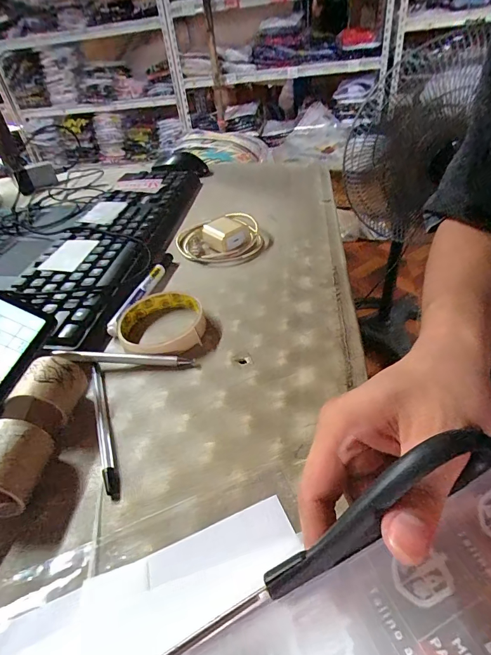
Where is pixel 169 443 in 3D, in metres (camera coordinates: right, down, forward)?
(-0.054, 0.082, 0.256)

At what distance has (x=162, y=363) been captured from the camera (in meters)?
0.313

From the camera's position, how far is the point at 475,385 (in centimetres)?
16.6

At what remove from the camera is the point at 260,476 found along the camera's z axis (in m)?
0.225

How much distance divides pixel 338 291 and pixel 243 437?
190mm

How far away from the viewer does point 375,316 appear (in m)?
1.485

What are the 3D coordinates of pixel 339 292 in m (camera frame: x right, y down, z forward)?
(0.095, -0.035, 0.368)

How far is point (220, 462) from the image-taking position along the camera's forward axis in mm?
237

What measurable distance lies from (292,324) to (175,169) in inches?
18.30

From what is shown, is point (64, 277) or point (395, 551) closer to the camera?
point (395, 551)

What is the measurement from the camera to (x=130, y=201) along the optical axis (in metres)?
0.561

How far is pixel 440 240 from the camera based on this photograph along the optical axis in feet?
1.031

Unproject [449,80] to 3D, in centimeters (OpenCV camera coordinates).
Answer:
(117.9, -142.5, 209.9)

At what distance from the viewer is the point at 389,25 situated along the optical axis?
2152 mm

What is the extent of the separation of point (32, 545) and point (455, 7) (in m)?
2.872

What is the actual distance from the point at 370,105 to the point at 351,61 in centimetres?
28.0

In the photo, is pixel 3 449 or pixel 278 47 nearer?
pixel 3 449

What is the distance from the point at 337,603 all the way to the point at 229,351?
0.675 ft

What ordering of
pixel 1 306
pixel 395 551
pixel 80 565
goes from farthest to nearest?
pixel 1 306 > pixel 80 565 > pixel 395 551

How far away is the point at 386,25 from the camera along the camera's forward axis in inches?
85.12

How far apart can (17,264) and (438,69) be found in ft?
8.428

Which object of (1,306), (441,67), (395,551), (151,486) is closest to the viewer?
(395,551)
